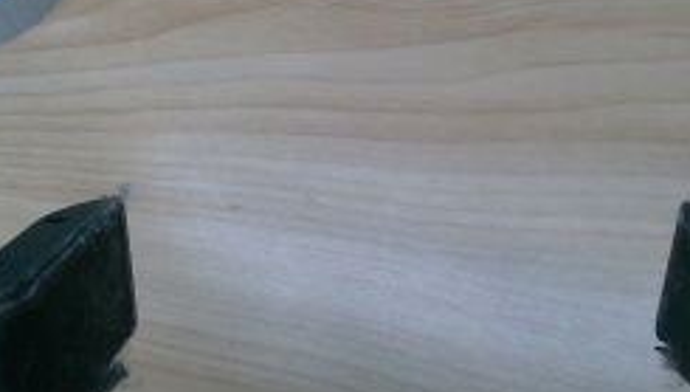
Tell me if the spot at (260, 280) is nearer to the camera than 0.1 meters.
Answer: Nope.
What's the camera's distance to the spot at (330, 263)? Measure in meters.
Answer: About 0.151 meters.
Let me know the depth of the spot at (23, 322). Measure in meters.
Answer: About 0.069 meters.
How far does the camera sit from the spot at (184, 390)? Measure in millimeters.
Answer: About 137 millimeters.
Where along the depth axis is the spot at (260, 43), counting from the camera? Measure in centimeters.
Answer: About 19.5 centimeters.
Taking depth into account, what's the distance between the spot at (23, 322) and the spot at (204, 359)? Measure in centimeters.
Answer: About 7.5 centimeters.
